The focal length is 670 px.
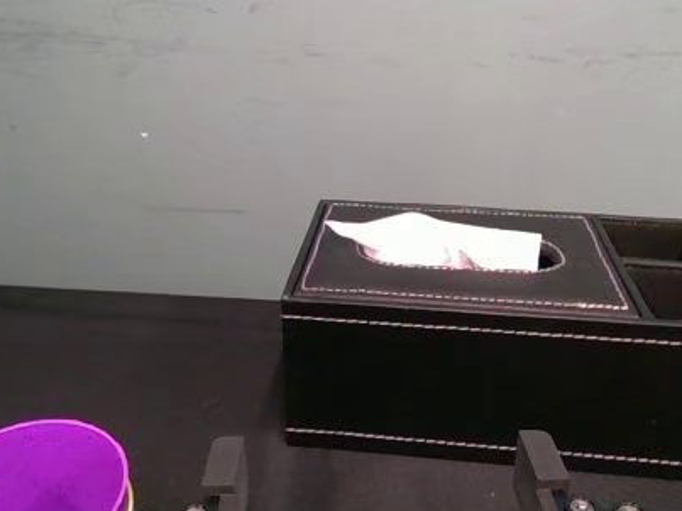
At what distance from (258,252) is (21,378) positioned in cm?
38.8

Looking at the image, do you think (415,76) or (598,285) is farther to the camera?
(415,76)

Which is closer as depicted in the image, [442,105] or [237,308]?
[237,308]

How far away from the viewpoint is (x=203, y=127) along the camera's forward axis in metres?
0.720

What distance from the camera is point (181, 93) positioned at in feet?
2.316

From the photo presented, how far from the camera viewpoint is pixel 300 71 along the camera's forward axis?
2.237 ft

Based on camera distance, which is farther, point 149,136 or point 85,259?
point 85,259

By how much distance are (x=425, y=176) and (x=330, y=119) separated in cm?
11.9

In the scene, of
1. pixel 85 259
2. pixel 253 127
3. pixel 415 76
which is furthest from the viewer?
pixel 85 259

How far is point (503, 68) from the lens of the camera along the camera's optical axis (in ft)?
2.158

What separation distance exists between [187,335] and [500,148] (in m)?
0.395

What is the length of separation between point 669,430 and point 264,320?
265 mm

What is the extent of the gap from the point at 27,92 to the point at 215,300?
1.302 feet

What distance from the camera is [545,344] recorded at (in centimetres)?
32.0

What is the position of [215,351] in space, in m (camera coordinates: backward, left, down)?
(-0.448, 0.084, 0.064)

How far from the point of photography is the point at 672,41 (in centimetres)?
63.0

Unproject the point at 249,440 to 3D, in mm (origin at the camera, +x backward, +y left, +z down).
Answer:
(-373, 51, 103)

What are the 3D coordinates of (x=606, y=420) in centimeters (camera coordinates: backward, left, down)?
(-33.7, -13.4, 8.3)

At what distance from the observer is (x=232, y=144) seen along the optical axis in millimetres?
726

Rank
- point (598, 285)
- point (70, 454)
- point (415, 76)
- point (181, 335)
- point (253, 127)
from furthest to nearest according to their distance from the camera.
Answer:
point (253, 127) → point (415, 76) → point (181, 335) → point (598, 285) → point (70, 454)

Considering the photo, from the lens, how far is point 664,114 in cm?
66.1

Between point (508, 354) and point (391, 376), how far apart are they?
0.194 ft

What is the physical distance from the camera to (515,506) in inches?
13.15
